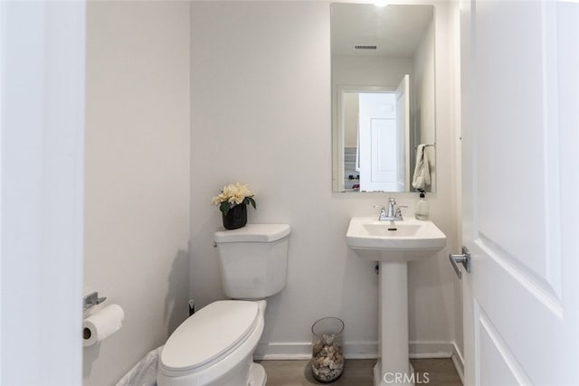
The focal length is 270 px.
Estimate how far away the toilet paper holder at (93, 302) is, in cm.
91.3
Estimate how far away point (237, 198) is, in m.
1.481
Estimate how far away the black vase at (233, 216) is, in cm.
150.5
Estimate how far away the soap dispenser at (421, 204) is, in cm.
155.4
